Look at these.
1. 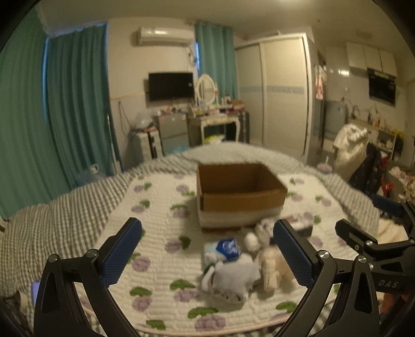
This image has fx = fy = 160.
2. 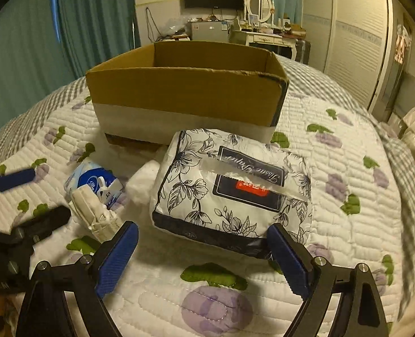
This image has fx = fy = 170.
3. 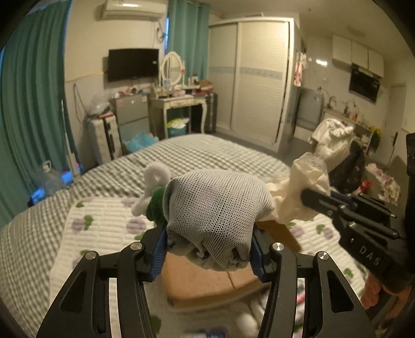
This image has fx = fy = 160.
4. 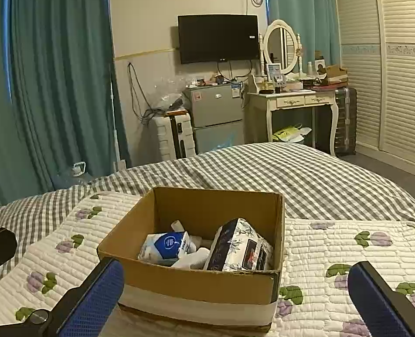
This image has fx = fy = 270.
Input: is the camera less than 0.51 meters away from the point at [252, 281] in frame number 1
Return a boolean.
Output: true
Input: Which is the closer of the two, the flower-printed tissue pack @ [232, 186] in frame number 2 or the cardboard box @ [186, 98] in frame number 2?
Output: flower-printed tissue pack
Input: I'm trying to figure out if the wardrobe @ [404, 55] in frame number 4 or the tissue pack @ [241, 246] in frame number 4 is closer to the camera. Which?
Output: tissue pack
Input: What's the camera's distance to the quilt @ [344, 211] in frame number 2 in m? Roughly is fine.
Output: 0.16
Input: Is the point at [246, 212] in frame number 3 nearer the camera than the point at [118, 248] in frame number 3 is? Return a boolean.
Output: true
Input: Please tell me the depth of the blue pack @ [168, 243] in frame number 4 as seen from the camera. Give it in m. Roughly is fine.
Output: 0.39
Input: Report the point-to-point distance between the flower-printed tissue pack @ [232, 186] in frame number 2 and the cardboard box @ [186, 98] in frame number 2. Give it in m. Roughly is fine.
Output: 0.09
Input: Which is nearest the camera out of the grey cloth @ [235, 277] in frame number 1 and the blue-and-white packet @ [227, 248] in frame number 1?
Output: grey cloth
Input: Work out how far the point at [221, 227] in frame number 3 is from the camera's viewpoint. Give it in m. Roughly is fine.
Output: 0.08
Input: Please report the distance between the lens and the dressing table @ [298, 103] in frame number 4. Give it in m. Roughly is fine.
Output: 2.17
